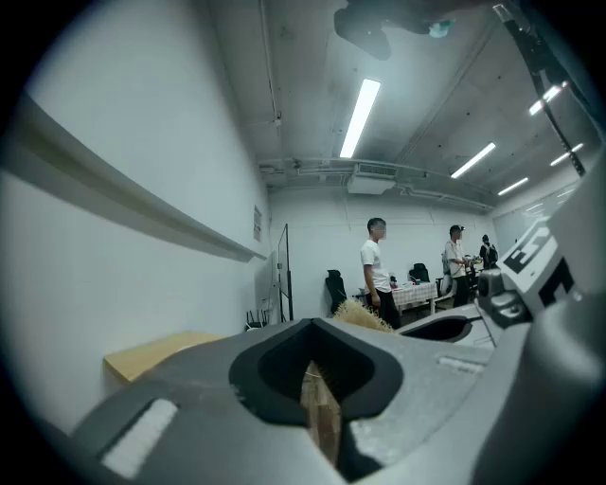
Give me the range from the camera to the point at (248, 280). Give it in feet. Number only. Answer: 6.6
How do the point at (416, 186) and the point at (262, 191) compare, which is closer to the camera? Answer: point at (262, 191)
Guess how far the point at (229, 316) is from the lens. Give it in feet. Number only. Answer: 4.4
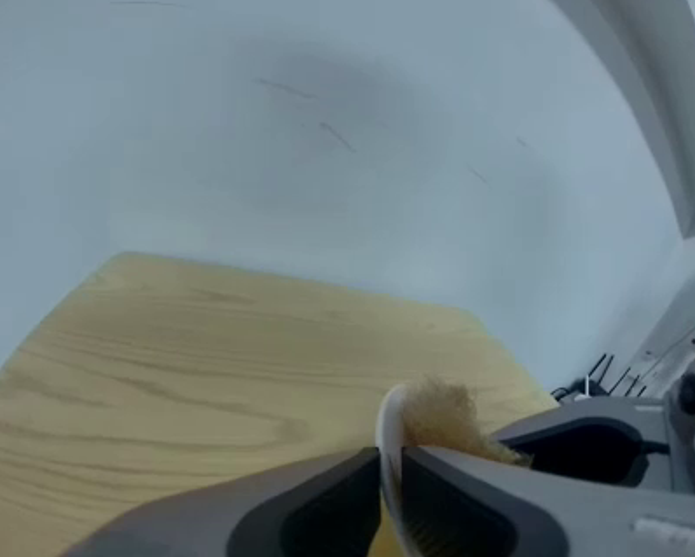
Give me the range from the camera to the point at (264, 290). Give it in feet. Number only. Answer: 1.1
How do the point at (556, 435) and the point at (405, 357) compare, which is closer to the camera? Answer: point at (556, 435)
Guess how far the point at (151, 269) is from the lens. Give it in feet. Number only. Answer: 1.0
